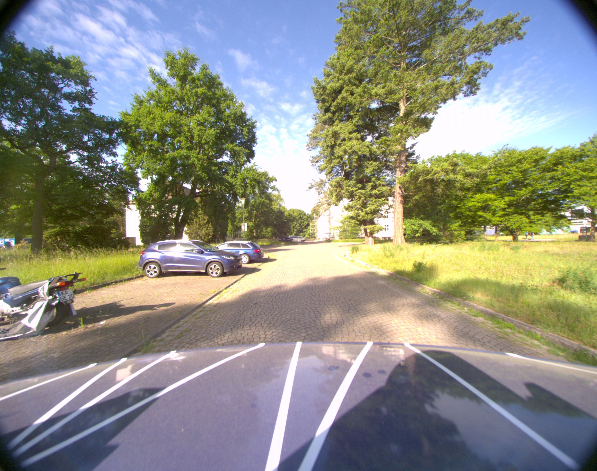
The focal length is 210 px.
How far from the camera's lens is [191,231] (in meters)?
46.9

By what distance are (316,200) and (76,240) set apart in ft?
92.3

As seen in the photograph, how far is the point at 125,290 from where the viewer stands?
7428 mm

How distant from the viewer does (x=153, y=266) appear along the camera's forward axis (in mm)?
8680

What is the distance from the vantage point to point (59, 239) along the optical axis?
975 inches

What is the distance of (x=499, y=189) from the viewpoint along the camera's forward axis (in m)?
24.8

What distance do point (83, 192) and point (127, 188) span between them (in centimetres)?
570

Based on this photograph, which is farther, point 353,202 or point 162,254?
point 353,202

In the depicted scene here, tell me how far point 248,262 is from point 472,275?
1100cm

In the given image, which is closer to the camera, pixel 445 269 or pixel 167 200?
pixel 445 269

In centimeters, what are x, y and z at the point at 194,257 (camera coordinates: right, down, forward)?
(-438, 83, 873)

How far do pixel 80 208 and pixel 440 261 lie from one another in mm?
34295

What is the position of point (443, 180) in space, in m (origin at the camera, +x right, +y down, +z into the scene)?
(10.58, -4.20, 15.41)

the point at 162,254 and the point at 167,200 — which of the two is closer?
the point at 162,254

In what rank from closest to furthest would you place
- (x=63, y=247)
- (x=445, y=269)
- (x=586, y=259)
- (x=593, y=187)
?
(x=445, y=269)
(x=586, y=259)
(x=593, y=187)
(x=63, y=247)

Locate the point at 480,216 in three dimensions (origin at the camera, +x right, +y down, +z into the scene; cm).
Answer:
(2356, -279, 2732)

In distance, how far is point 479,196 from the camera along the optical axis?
2297 cm

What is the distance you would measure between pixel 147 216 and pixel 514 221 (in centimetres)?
4992

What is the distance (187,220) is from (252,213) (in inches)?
1253

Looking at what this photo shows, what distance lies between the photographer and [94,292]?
6932mm

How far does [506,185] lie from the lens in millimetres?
26469

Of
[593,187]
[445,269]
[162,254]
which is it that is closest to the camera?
[445,269]

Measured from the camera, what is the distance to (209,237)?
156 ft
